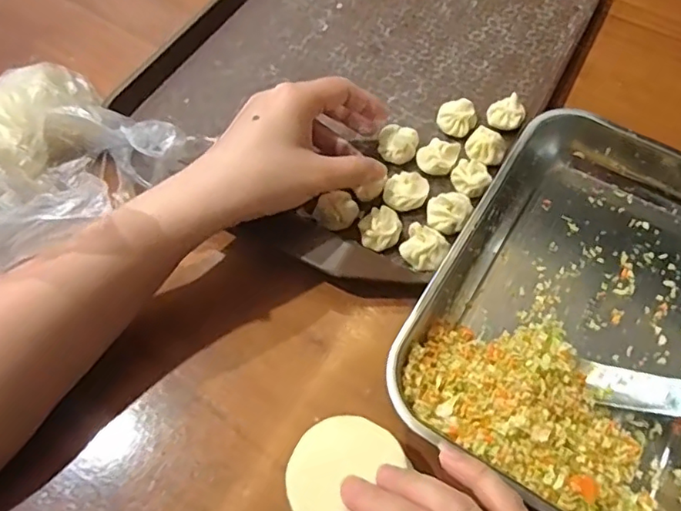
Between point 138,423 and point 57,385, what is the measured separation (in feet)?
0.162

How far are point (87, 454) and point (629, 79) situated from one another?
0.485 metres

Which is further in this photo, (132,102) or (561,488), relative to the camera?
(132,102)

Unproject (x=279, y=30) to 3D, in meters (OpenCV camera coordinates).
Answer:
(-0.052, -0.203, 0.504)

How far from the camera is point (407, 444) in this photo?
33.8 centimetres

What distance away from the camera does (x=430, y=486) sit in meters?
0.278

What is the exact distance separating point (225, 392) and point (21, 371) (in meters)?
0.106

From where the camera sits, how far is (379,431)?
12.28 inches

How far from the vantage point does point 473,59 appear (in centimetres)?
46.8

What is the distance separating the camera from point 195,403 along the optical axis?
36.3cm

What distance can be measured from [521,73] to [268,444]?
13.57 inches

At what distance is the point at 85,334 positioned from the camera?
1.112 ft

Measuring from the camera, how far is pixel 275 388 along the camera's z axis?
364mm

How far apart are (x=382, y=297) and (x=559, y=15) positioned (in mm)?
322

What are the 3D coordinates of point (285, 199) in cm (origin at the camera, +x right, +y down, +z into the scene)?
(-3.1, -3.5, 35.0)

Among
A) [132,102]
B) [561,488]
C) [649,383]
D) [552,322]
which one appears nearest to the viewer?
[561,488]

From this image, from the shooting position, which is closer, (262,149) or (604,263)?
(262,149)

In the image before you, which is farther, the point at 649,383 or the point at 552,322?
the point at 552,322

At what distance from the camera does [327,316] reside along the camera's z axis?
15.00 inches

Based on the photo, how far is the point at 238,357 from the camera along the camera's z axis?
0.374 meters

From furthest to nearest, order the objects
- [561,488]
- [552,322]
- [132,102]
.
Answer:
[132,102], [552,322], [561,488]

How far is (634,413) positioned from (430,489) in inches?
5.74

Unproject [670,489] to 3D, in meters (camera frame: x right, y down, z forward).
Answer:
(0.184, 0.129, 0.309)
